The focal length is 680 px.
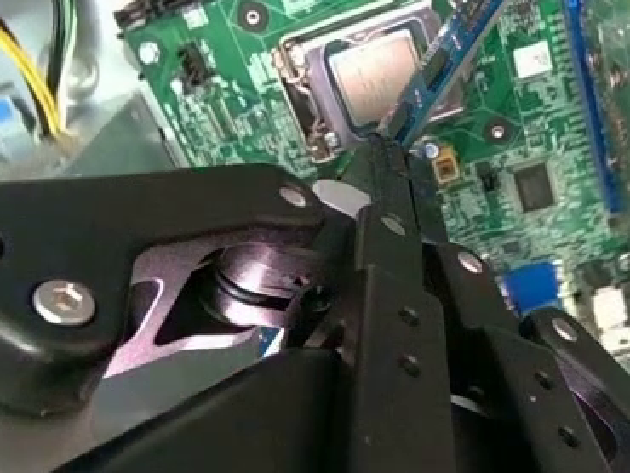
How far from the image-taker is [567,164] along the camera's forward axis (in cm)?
27.5

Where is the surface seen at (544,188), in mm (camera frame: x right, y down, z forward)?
(96, -20, 279)

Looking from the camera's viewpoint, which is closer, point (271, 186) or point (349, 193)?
point (271, 186)

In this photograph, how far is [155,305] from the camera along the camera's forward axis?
3.95 inches

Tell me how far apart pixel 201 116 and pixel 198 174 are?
0.566 feet

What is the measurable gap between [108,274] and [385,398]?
36 millimetres

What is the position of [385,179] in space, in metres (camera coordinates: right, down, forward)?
(0.016, -0.013, 0.148)

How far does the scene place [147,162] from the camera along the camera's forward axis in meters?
0.272

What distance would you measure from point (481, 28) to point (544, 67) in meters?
0.093

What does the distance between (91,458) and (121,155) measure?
0.201 meters

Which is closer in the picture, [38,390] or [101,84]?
[38,390]

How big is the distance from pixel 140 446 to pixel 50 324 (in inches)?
0.64

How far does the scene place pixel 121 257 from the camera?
0.281 ft

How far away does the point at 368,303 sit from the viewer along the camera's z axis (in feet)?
0.304

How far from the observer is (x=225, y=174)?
114 millimetres

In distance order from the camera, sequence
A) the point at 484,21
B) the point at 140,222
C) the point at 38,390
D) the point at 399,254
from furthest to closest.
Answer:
1. the point at 484,21
2. the point at 399,254
3. the point at 140,222
4. the point at 38,390

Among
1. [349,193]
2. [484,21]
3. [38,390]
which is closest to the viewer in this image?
[38,390]

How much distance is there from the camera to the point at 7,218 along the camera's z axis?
82mm

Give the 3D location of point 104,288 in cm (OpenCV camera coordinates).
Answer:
(-2.4, 0.6, 8.0)

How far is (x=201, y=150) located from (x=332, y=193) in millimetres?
155

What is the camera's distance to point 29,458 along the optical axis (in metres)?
0.070

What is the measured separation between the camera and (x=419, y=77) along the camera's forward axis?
0.186 meters
